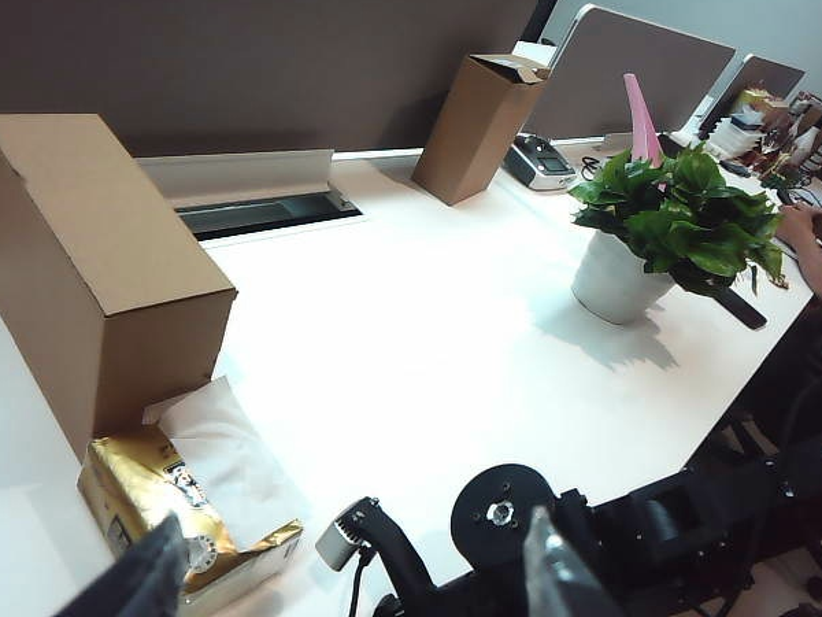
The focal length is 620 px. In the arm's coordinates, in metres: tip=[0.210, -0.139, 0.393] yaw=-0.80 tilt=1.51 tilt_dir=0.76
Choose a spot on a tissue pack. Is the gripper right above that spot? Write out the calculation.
Tissue pack: pixel (185, 501)
Spot straight below the gripper: below the image
Error right in the image ≈ -0.058 m
Error up in the image ≈ 0.221 m
Image right, in the arm's axes = (cos(yaw), sin(yaw)) = (cos(-0.80), sin(-0.80)) = (0.697, -0.717)
Image up, in the arm's axes = (-sin(yaw), cos(yaw)) = (0.717, 0.697)
Move = error right × image right + error up × image up = -0.058 × (0.697, -0.717) + 0.221 × (0.717, 0.697) = (0.118, 0.196) m
Target = tip + move = (0.210, -0.139) + (0.118, 0.196) = (0.328, 0.057) m
Distance to move = √(0.118² + 0.196²) = 0.229 m
Lined up (within 0.02 m)? 0.229 ≥ 0.02, so no
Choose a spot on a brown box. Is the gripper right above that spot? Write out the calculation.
Brown box: pixel (97, 276)
Spot straight below the gripper: below the image
Error right in the image ≈ -0.148 m
Error up in the image ≈ 0.281 m
Image right, in the arm's axes = (cos(yaw), sin(yaw)) = (cos(-0.80), sin(-0.80)) = (0.697, -0.717)
Image up, in the arm's axes = (-sin(yaw), cos(yaw)) = (0.717, 0.697)
Move = error right × image right + error up × image up = -0.148 × (0.697, -0.717) + 0.281 × (0.717, 0.697) = (0.098, 0.302) m
Target = tip + move = (0.210, -0.139) + (0.098, 0.302) = (0.308, 0.163) m
Distance to move = √(0.098² + 0.302²) = 0.318 m
Lined up (within 0.02 m)? 0.318 ≥ 0.02, so no
